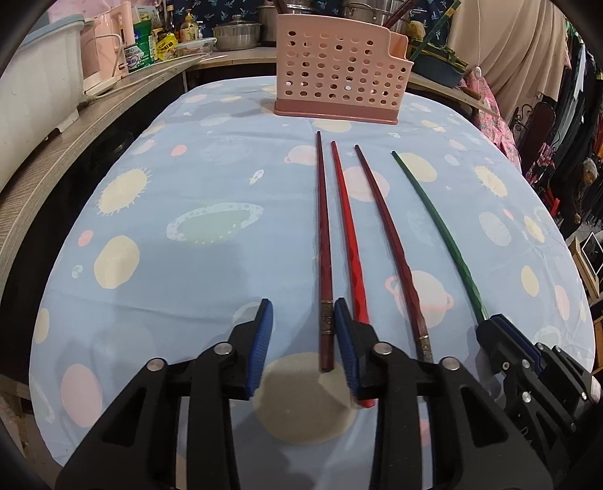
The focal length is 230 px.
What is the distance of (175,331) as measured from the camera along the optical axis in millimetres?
113

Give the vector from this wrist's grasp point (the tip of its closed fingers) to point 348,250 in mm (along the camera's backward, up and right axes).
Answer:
(-22, 31, 31)

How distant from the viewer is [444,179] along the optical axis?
218mm

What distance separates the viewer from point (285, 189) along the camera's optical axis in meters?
0.19

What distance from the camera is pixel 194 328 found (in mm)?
116

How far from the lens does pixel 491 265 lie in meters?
0.15

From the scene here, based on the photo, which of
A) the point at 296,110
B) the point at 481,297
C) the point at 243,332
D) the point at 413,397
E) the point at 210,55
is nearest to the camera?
the point at 413,397

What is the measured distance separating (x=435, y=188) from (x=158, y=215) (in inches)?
10.24

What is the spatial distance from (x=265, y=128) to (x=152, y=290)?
21.5 cm

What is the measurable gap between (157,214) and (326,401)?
180 mm

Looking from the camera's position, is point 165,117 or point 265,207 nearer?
point 265,207

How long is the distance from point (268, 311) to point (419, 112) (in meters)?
0.45

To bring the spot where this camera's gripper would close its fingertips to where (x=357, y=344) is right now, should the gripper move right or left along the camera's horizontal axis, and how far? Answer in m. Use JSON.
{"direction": "right", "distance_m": 0.021}

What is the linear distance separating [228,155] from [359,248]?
157 mm

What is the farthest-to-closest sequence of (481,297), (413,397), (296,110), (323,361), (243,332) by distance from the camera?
(296,110) → (481,297) → (323,361) → (243,332) → (413,397)

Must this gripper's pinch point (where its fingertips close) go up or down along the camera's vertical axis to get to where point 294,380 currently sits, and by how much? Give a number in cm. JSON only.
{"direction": "down", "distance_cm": 3.5}

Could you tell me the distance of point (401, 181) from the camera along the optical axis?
0.20 metres

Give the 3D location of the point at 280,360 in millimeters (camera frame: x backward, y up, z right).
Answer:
(-111, -61, -11)

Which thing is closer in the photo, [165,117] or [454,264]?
[454,264]

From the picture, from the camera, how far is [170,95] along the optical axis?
1.383ft

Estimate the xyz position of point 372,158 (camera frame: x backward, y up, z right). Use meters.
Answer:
(-0.223, 0.089, 0.073)

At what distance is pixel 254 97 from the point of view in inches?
12.79

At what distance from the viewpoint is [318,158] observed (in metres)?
0.21

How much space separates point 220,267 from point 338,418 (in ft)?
0.37

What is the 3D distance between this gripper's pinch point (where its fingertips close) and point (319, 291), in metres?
0.01

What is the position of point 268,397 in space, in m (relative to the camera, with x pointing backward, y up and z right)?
(-0.098, -0.078, -0.017)
